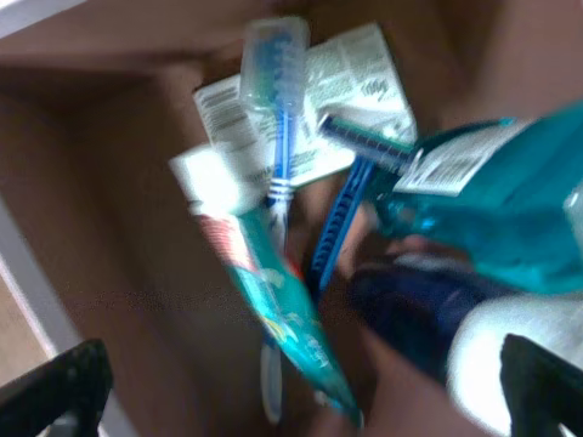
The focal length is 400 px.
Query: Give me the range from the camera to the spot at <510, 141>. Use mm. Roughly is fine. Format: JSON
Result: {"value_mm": 107}
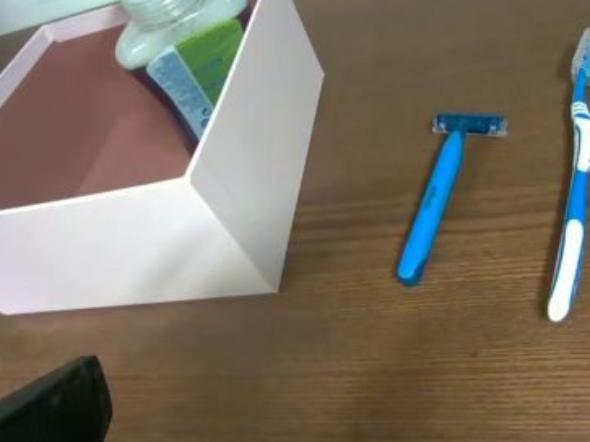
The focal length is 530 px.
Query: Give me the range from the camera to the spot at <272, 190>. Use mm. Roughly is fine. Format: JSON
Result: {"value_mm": 291}
